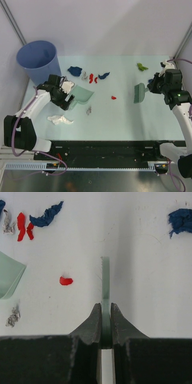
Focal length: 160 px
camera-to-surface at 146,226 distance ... 36.4 cm
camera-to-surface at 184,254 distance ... 32.9 cm
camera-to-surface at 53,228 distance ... 45.2 cm
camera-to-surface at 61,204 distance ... 44.9 cm
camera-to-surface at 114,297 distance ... 37.7 cm
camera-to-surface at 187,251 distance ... 32.8 cm
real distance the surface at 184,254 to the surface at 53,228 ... 35.1 cm
